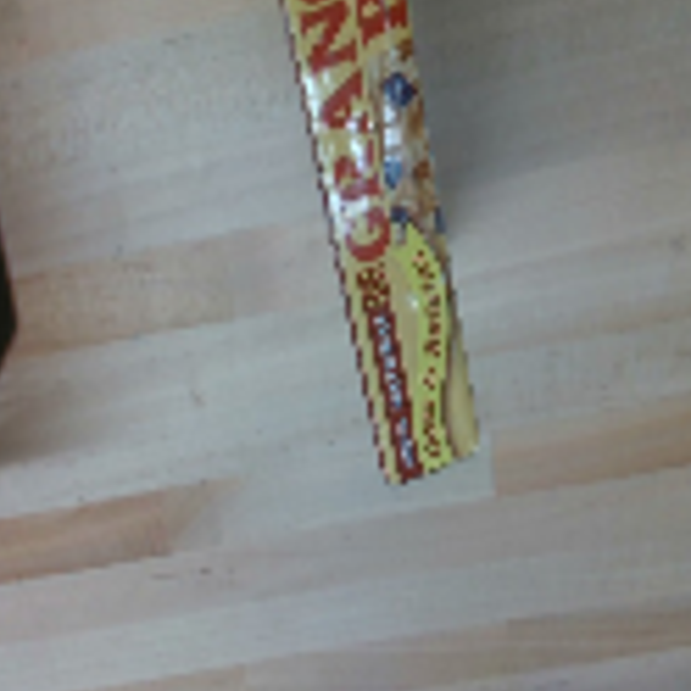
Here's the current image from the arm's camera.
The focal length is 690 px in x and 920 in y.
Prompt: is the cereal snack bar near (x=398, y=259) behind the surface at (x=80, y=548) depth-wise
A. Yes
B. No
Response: B

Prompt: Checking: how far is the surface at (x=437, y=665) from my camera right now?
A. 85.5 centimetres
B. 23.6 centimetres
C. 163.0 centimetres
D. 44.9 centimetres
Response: D

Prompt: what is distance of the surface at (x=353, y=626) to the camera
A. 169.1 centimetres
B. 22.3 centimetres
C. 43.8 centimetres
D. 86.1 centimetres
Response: C

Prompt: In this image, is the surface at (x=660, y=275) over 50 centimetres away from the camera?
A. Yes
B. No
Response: B

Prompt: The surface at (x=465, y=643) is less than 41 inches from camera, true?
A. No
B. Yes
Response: B

